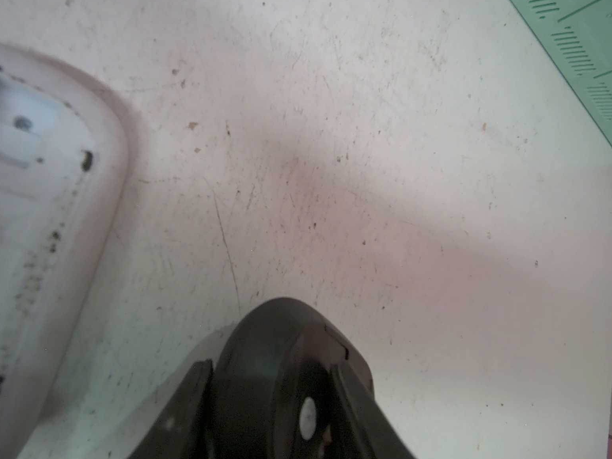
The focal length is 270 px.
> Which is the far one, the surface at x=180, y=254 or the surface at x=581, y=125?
The surface at x=581, y=125
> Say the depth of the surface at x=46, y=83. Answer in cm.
6.3 cm
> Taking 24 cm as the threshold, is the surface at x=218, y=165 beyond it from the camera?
No
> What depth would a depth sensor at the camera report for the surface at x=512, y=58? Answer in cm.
25.5 cm
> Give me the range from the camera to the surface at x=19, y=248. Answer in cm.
6.0 cm
